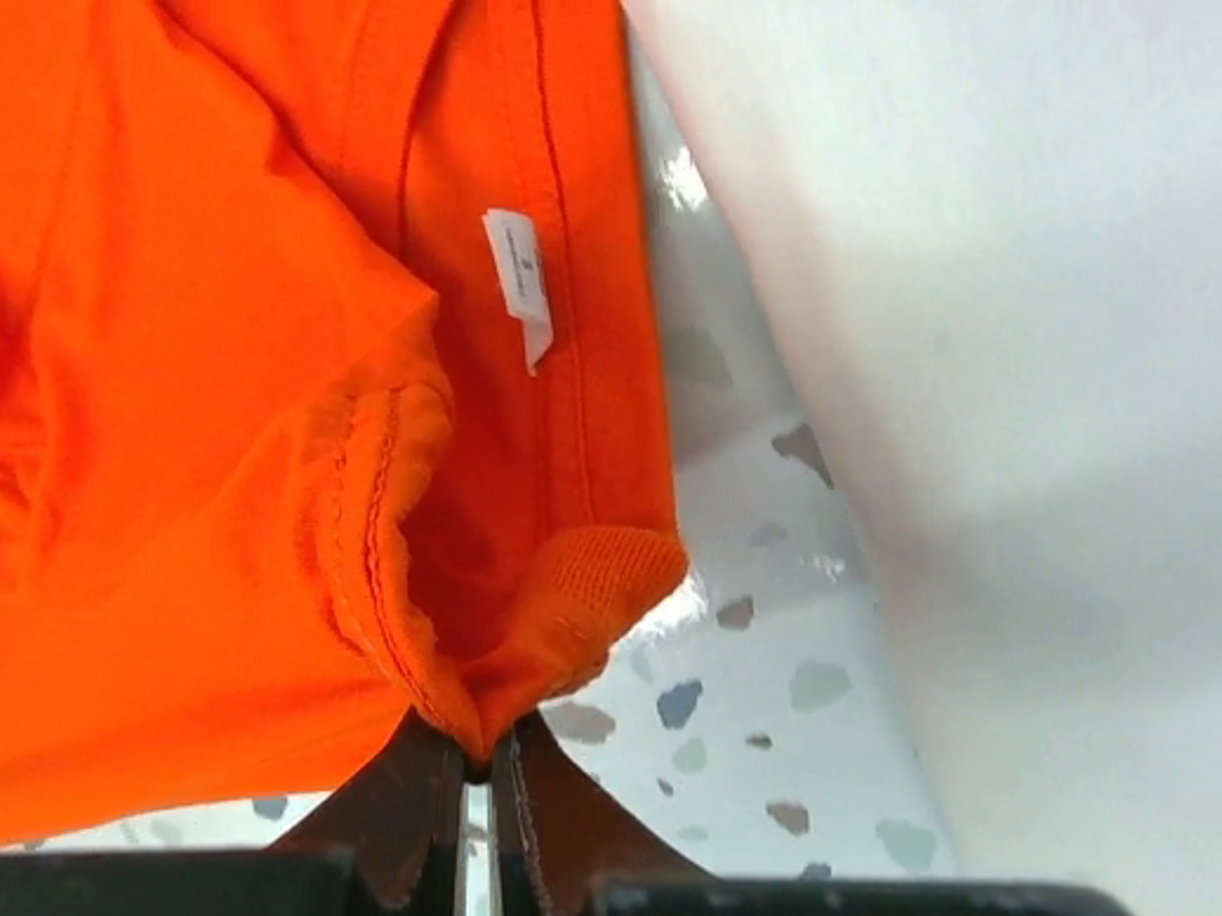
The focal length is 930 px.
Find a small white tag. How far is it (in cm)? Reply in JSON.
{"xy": [512, 236], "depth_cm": 19.9}
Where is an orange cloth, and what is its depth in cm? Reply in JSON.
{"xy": [147, 458], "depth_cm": 26.6}
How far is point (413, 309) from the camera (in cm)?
20.3
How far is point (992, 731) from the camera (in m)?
0.163
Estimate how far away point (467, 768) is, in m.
0.105
